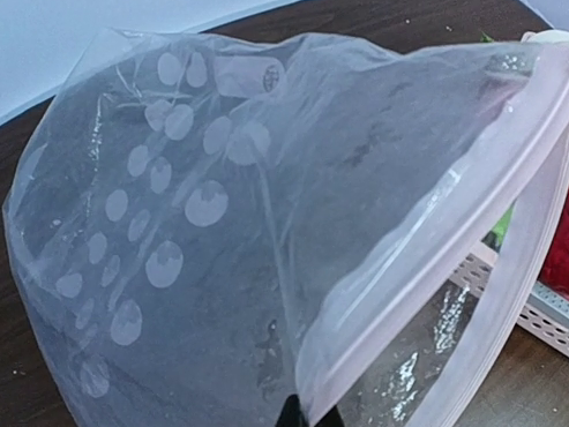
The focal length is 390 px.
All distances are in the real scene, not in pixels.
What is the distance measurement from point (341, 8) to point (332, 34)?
0.062 m

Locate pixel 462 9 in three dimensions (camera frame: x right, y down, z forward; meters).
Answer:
(0.259, -0.302, 0.477)

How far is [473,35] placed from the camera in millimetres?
449

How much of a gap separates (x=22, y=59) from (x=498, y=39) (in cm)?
61.6

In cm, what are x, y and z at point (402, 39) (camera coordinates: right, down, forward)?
(14.4, -21.6, 43.4)

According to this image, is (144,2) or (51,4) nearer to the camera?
(51,4)

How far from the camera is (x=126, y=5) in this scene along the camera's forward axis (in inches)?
15.11

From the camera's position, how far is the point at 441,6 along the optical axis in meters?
0.476

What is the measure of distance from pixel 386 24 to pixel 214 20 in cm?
22.2

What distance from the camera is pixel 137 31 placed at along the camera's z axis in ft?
1.362

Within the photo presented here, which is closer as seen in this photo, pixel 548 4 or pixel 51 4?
pixel 51 4

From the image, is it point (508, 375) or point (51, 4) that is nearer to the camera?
point (508, 375)

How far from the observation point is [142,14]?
15.98 inches

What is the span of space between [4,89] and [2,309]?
267 mm

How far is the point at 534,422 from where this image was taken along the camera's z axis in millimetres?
240

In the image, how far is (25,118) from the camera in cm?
38.4

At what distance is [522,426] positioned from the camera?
9.45 inches

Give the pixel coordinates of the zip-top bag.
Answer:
(216, 212)
